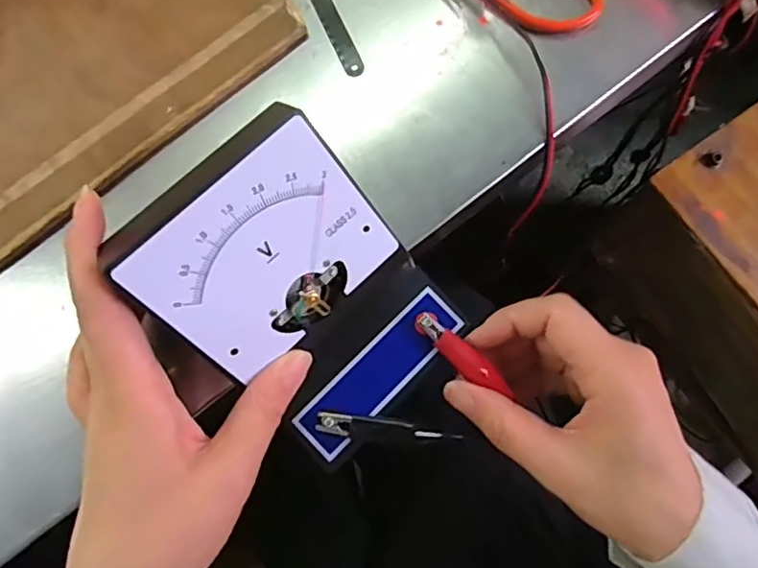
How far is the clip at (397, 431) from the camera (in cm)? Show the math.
Opposite edges: (315, 423), (460, 440)
Actual size ≈ 6.5 cm
Apparent size = √((460 − 315)² + (440 − 423)²) = 146 px
Focal length ≈ 580 px
Distance = focal length × actual size / apparent size = 580 × 6.5 / 146 = 25.8 cm
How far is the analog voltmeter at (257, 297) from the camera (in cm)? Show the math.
Opposite edges: (187, 174), (385, 414)
Actual size ≈ 13.1 cm
Apparent size = √((385 − 187)² + (414 − 174)²) = 311 px
Distance = focal length × actual size / apparent size = 580 × 13.1 / 311 = 24.4 cm
